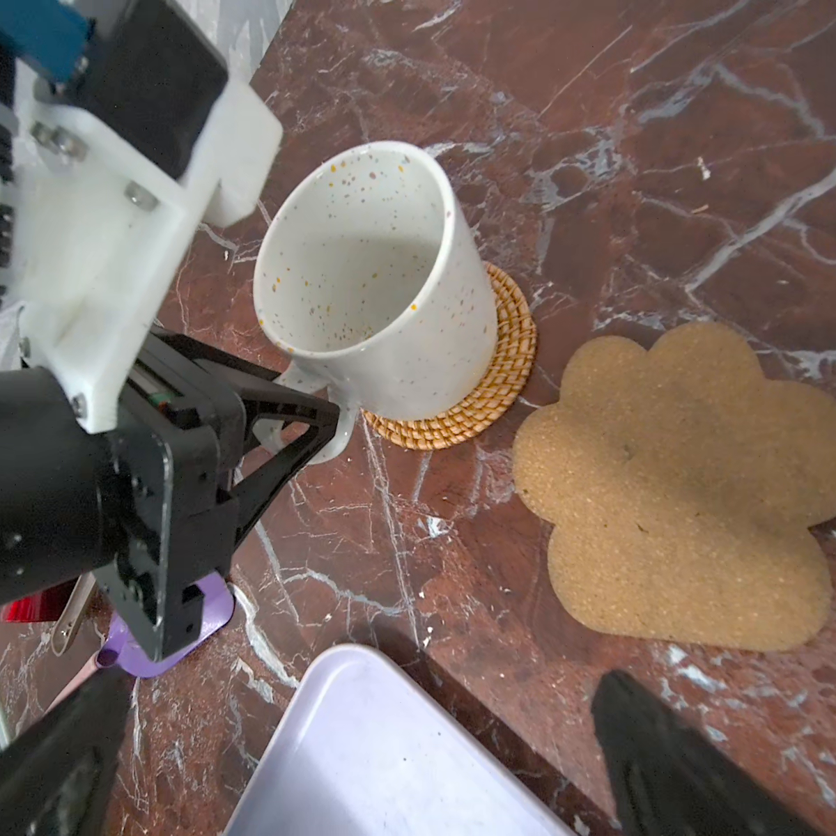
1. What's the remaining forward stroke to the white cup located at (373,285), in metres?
Around 0.196 metres
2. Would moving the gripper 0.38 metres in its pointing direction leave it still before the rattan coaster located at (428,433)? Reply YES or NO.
NO
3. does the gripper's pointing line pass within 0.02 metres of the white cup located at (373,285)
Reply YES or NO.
NO
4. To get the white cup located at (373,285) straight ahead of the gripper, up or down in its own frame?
Up
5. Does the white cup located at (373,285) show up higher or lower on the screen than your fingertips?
Higher
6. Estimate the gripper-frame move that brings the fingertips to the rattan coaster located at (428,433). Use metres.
0.043 metres right; 0.031 metres down; 0.159 metres forward
